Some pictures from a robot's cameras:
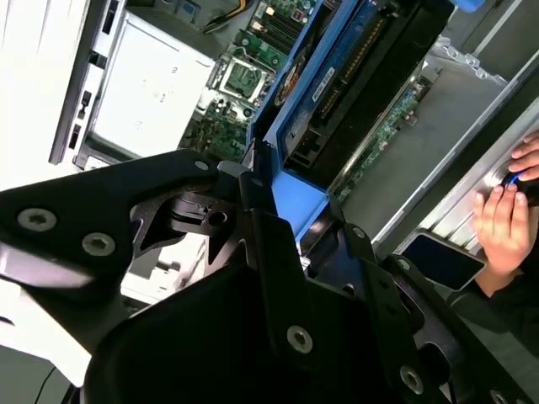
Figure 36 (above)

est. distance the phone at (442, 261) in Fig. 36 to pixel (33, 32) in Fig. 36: 708 mm
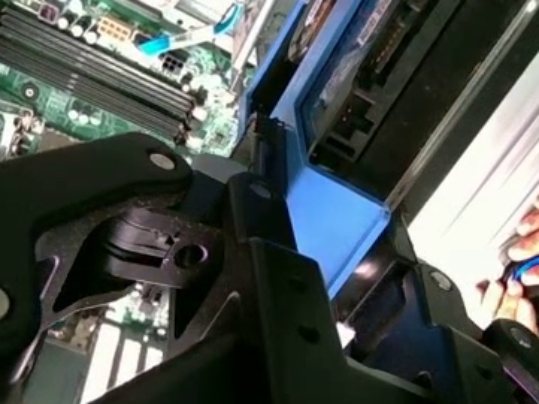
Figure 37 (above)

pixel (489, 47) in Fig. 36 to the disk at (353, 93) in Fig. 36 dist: 246 mm
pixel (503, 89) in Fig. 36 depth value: 294 mm
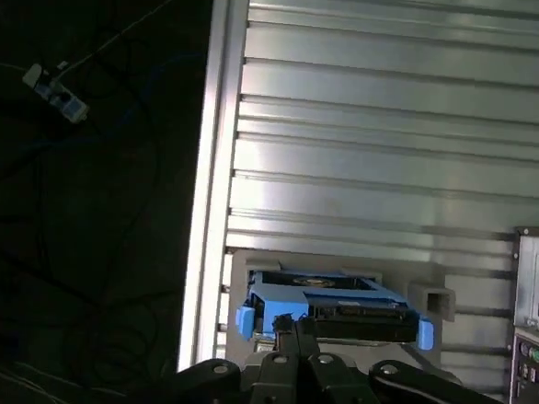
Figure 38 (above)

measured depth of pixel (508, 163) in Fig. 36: 506 mm
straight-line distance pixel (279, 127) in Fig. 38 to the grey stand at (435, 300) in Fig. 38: 227 mm
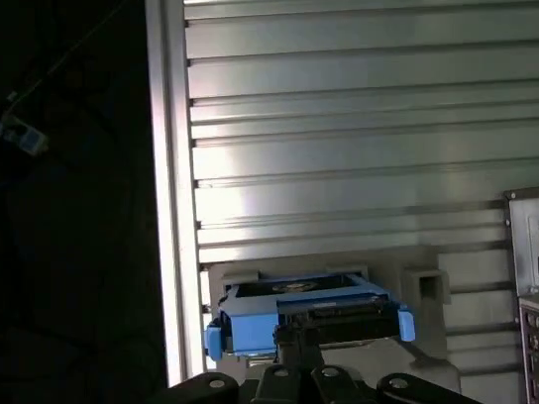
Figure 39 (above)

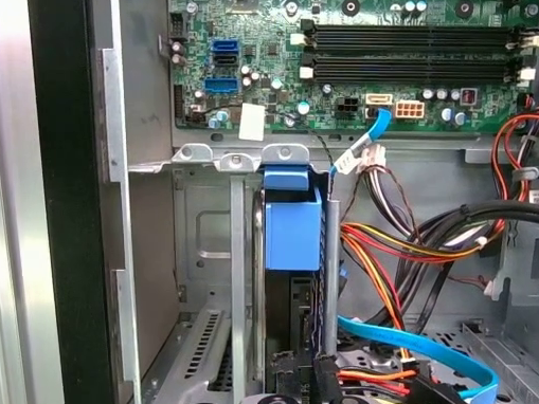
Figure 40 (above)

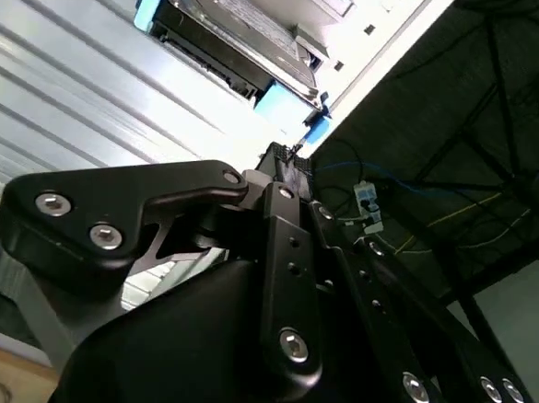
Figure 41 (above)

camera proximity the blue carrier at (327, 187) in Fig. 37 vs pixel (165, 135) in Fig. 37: the blue carrier at (327, 187) in Fig. 37
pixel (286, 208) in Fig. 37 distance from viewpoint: 114 mm
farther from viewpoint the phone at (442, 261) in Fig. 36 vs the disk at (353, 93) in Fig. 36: the phone
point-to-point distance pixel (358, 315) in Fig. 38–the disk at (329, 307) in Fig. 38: 18 mm
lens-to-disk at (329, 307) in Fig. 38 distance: 219 mm
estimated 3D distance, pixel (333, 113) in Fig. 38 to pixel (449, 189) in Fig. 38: 145 mm
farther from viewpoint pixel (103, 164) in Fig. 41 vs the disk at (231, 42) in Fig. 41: pixel (103, 164) in Fig. 41
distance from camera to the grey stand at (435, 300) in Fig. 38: 342 mm
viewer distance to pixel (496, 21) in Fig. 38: 386 mm
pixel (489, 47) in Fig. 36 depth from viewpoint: 288 mm
